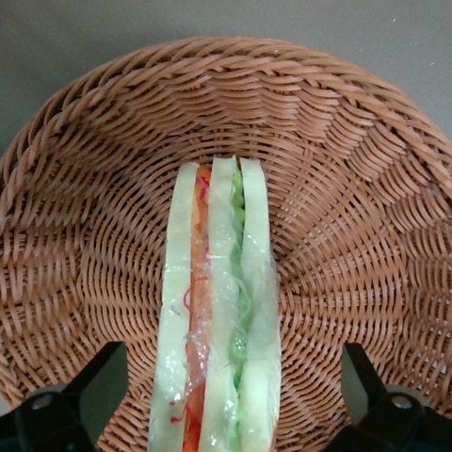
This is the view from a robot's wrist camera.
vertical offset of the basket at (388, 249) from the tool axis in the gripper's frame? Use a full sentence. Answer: In tool coordinates, the vertical delta from the gripper's pointing axis to the basket at (388, 249) is 0.031 m up.
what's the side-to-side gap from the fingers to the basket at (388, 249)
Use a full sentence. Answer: Compared with the fingertips, the basket at (388, 249) sits off to the side by 0.088 m right.
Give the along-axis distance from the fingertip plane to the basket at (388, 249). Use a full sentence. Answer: Depth-wise, along the approach, the basket at (388, 249) lies in front of the fingers by 0.065 m.
